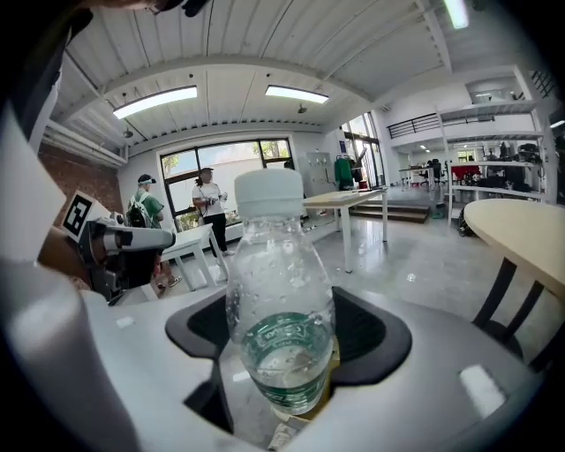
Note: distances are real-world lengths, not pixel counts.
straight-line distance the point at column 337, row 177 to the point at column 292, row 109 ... 2.44 meters
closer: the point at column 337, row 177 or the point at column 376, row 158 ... the point at column 337, row 177
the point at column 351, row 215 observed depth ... 3.18 meters
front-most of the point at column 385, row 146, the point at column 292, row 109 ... the point at column 292, row 109
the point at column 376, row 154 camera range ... 4.96 meters
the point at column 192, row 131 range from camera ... 2.23 meters
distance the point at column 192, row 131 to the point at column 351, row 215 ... 4.25 meters
